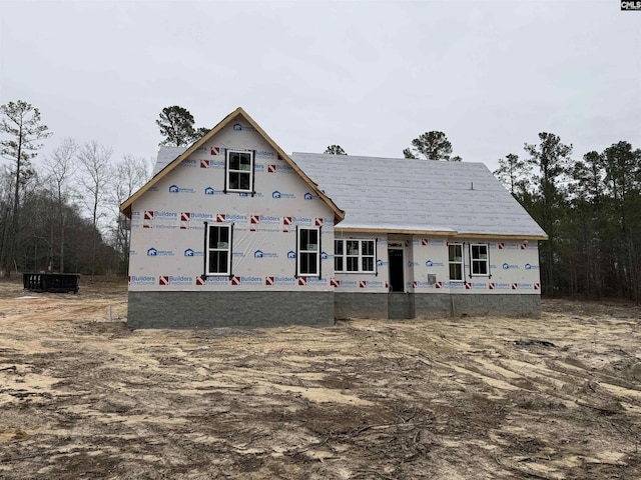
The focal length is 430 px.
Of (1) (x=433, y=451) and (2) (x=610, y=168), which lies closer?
(1) (x=433, y=451)

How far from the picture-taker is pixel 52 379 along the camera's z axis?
719 cm

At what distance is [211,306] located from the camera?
548 inches

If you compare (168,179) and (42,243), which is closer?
(168,179)

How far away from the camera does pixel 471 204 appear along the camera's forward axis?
20562mm

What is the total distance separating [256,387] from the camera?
692 centimetres

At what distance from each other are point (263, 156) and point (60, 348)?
844 centimetres

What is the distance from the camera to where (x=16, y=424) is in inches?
199

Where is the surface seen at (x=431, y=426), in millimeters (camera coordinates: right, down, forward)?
(1342, 2265, 5180)

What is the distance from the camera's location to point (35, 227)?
4225 cm

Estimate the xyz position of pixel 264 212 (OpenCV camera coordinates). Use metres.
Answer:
(-1.91, -0.95, 14.66)

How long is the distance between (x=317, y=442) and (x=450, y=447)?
4.59 feet

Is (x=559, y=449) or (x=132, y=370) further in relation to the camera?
(x=132, y=370)

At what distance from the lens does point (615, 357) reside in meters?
9.71

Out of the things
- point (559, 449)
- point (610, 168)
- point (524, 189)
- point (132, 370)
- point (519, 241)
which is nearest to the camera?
point (559, 449)

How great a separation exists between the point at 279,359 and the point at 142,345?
3.83 metres

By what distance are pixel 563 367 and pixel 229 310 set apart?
9.56 metres

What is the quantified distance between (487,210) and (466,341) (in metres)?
10.2

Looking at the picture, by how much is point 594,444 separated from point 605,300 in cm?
3004

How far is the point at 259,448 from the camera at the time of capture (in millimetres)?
4418

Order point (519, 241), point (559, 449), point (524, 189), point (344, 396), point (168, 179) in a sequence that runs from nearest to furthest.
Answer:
point (559, 449) → point (344, 396) → point (168, 179) → point (519, 241) → point (524, 189)

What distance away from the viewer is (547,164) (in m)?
37.0

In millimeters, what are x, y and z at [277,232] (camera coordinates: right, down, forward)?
(-1465, -258, 14695)
